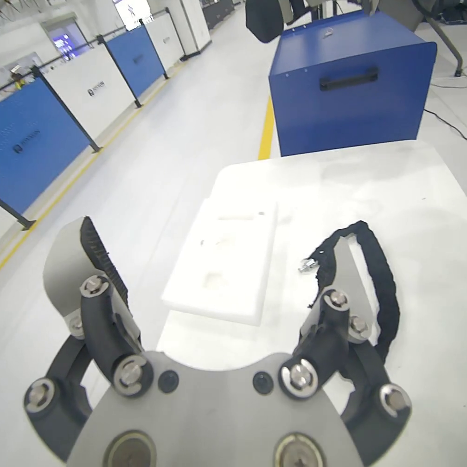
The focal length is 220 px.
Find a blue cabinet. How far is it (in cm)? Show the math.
Location: (350, 84)
Opposite edges: (270, 90), (431, 68)
Apparent size = √((431 - 270)² + (90 - 68)²) = 162 px
Physical size ≈ 40.3 cm
Depth = focal length × physical size / apparent size = 220 × 40.3 / 162 = 54.7 cm
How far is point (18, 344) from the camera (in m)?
1.287
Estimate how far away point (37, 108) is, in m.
2.535
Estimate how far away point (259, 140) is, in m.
1.980
